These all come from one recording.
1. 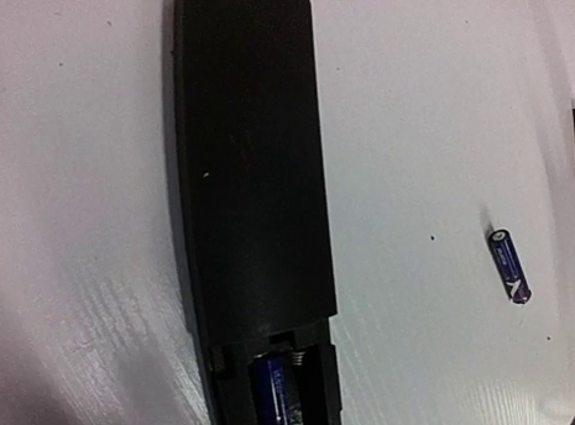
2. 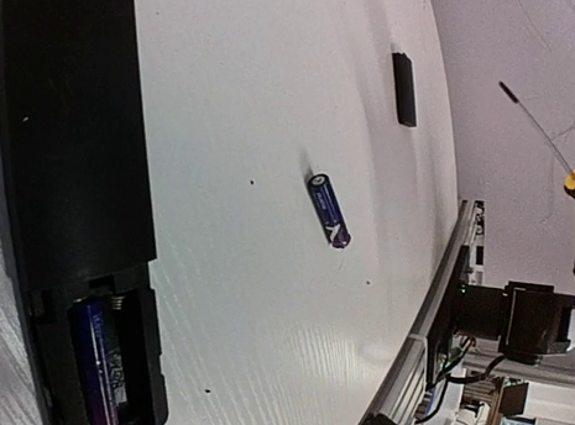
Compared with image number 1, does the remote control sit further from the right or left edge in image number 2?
right

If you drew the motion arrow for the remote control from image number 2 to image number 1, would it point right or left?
right

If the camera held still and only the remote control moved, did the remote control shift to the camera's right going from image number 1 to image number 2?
no

